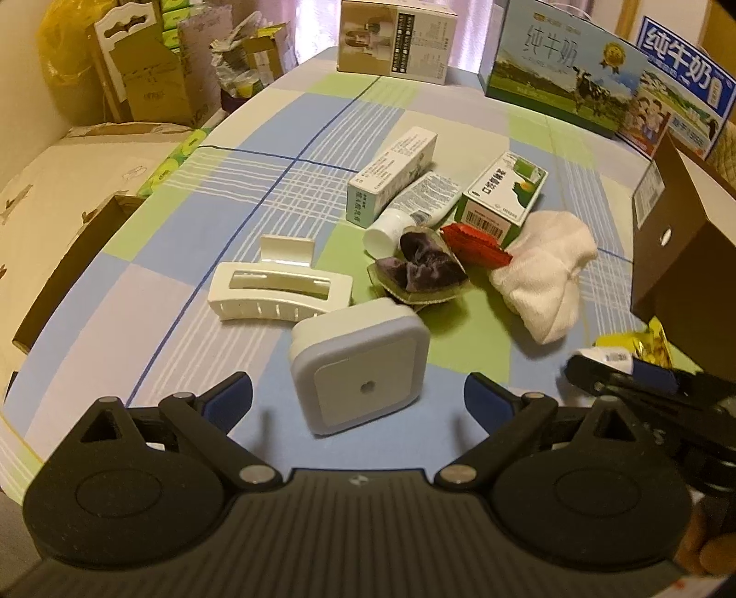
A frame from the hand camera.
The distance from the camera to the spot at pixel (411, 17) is 15.7 in.
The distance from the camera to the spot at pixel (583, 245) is 7.4 in.
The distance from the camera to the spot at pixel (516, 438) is 2.8 in.
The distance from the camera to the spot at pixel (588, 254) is 7.4 in.
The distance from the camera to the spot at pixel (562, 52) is 14.9 in.
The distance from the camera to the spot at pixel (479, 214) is 10.6 in.
